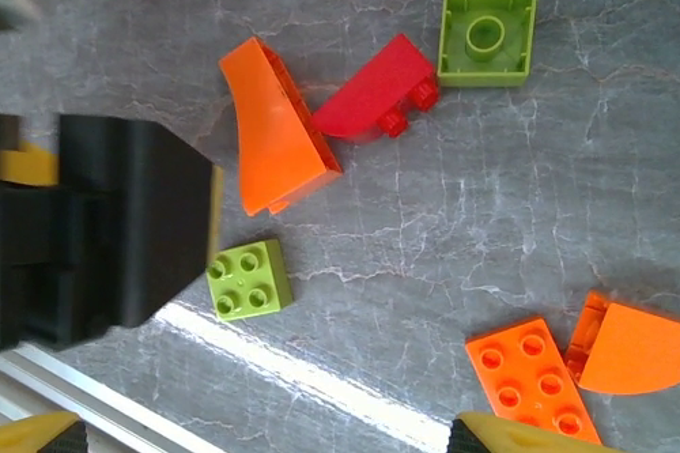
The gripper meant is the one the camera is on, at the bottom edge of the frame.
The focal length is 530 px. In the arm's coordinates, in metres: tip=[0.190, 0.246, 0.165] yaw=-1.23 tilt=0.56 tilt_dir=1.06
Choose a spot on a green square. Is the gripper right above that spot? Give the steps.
Green square: at (487, 34)
Where the gripper would land: (397, 304)
Gap right in the picture ≈ 0.035 m
Gap up in the picture ≈ 0.107 m
Picture right, in the arm's axes = (cos(yaw), sin(yaw)) = (cos(-1.23), sin(-1.23)) = (0.334, -0.942)
Picture up, in the arm's axes = (-sin(yaw), cos(yaw)) = (0.942, 0.334)
Move = gap right * picture right + gap up * picture up = 0.035 * (0.334, -0.942) + 0.107 * (0.942, 0.334) = (0.112, 0.003) m
Target = tip + move = (0.190, 0.246) + (0.112, 0.003) = (0.302, 0.249) m
Length of the move = sqrt(0.112^2 + 0.003^2) = 0.112 m
Lined up (within 0.02 m)? 0.112 >= 0.02, so no
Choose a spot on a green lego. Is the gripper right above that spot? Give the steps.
Green lego: at (248, 279)
Where the gripper would land: (397, 304)
Gap right in the picture ≈ -0.062 m
Gap up in the picture ≈ 0.010 m
Picture right, in the arm's axes = (cos(yaw), sin(yaw)) = (cos(-1.23), sin(-1.23)) = (0.334, -0.942)
Picture up, in the arm's axes = (-sin(yaw), cos(yaw)) = (0.942, 0.334)
Move = gap right * picture right + gap up * picture up = -0.062 * (0.334, -0.942) + 0.010 * (0.942, 0.334) = (-0.011, 0.062) m
Target = tip + move = (0.190, 0.246) + (-0.011, 0.062) = (0.179, 0.308) m
Length of the move = sqrt((-0.011)^2 + 0.062^2) = 0.063 m
Lined up (within 0.02 m)? 0.063 >= 0.02, so no
